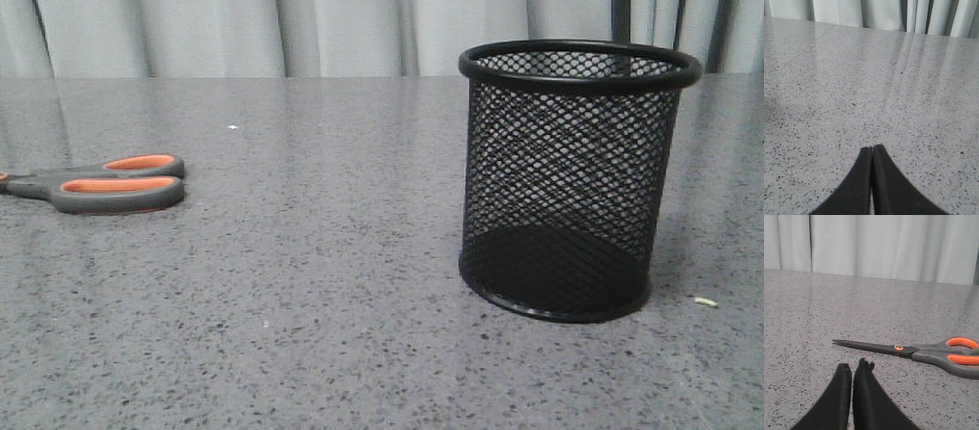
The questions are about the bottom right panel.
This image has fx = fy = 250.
fingertips → the whole scissors @ (930,353)	0.200 m
